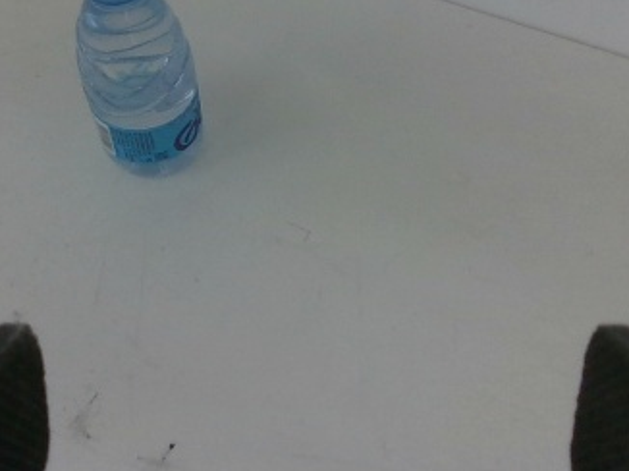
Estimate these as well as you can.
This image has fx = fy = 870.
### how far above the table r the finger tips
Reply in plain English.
The tips are 35 centimetres up.

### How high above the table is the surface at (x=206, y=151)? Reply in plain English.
It's 0 centimetres up.

